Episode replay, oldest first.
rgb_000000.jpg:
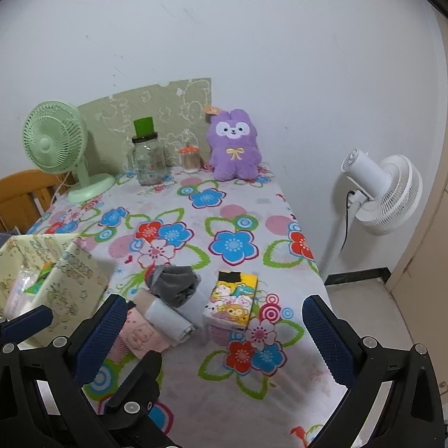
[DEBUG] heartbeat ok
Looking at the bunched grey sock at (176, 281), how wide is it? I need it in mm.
61 mm
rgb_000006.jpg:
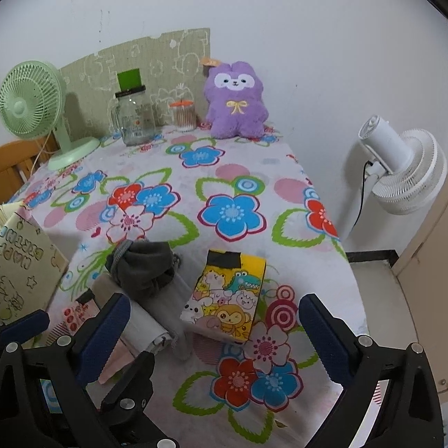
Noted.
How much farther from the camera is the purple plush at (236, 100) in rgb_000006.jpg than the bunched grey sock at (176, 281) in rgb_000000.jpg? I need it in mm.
129 mm
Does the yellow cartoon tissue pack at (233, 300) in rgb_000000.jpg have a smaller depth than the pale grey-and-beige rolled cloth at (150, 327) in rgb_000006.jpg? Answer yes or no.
no
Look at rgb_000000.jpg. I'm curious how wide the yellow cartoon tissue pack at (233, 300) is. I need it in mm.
51 mm
